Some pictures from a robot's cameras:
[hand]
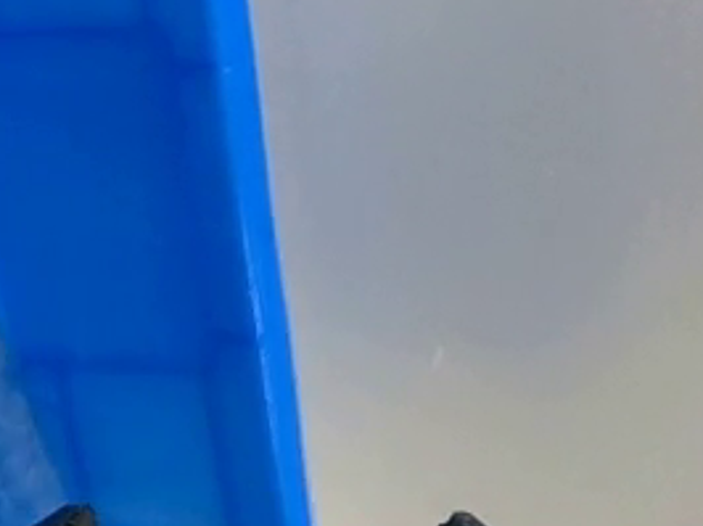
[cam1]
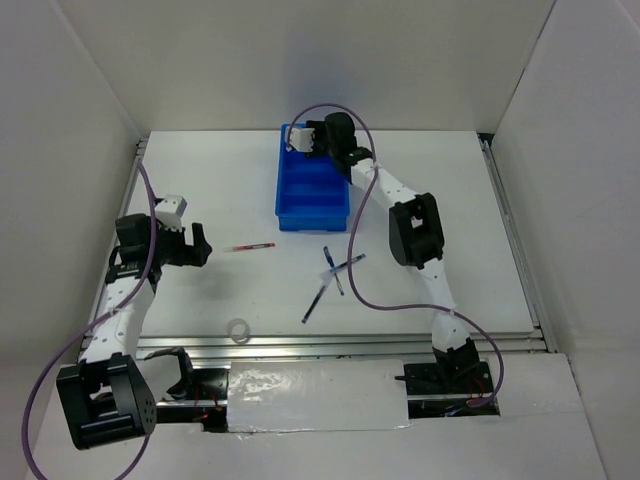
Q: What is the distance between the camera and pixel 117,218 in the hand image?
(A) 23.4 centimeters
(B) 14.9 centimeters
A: A
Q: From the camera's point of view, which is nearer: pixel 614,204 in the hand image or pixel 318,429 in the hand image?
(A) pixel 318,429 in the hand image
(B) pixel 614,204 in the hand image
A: B
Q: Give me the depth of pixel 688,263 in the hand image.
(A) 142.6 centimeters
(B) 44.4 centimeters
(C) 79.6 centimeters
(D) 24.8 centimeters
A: D
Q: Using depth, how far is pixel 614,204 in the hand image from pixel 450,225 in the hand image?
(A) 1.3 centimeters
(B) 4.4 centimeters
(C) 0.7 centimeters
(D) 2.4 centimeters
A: B
